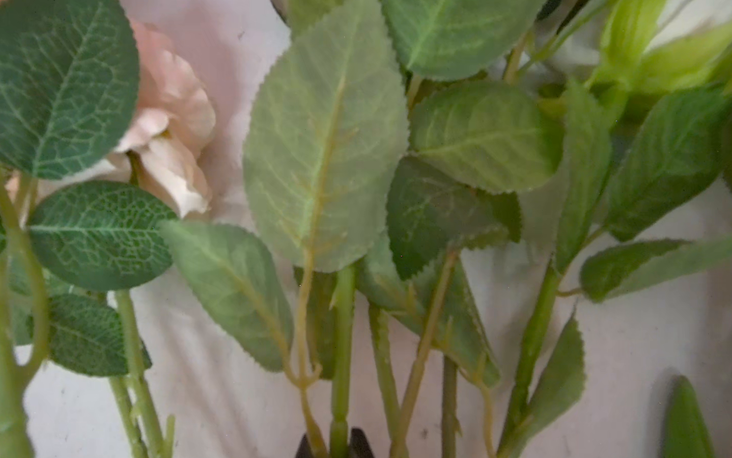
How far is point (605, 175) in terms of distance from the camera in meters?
0.112

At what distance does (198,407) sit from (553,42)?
0.161m

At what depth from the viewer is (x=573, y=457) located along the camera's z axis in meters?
0.118

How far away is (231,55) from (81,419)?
0.143m

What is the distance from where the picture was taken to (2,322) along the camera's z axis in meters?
0.074

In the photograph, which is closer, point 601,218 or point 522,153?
point 522,153

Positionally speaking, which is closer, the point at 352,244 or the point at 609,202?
the point at 352,244

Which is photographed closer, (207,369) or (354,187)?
(354,187)

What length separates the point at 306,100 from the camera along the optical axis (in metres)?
0.078

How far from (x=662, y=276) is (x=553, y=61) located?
68 mm

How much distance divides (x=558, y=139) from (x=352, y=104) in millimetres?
57

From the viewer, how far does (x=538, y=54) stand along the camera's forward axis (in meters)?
0.118

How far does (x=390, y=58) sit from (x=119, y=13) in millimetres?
74

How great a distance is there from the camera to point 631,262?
0.105 meters

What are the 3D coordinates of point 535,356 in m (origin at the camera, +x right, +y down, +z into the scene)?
(0.052, 0.037, 0.109)

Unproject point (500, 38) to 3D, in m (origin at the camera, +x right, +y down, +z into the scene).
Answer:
(0.031, -0.041, 0.087)

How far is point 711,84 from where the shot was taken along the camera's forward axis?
4.49 inches

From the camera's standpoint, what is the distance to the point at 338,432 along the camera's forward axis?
0.082 meters

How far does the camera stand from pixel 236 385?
0.116 metres

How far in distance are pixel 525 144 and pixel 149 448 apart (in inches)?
5.10

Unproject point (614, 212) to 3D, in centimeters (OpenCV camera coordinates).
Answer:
(7.6, -0.4, 11.5)
